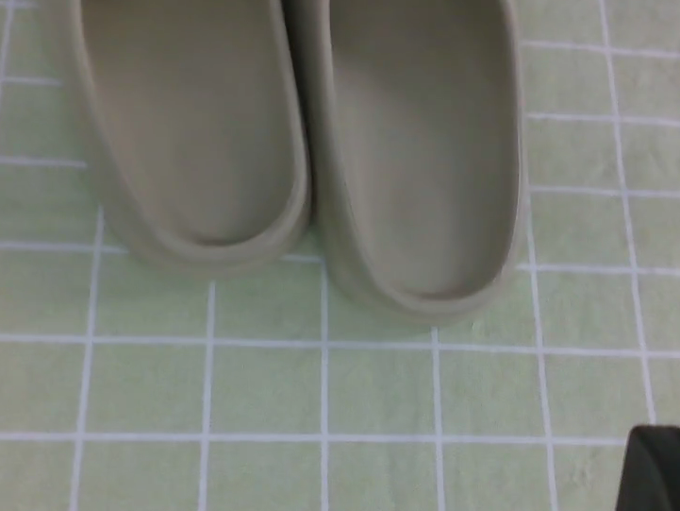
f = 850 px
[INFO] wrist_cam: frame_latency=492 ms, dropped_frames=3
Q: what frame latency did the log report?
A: The log reported a frame latency of 492 ms.
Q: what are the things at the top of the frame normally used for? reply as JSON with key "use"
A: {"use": "wearing on the feet"}
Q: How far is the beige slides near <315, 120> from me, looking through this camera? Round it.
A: approx. 14 inches
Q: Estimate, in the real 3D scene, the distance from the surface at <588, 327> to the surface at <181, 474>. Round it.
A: approx. 7 inches
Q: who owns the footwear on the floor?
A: can't tell from the photo
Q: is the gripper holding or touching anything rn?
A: nothing that I can see
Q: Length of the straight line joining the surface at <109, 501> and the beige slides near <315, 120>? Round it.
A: approx. 7 inches
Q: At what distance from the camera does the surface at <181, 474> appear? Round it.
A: approx. 13 inches
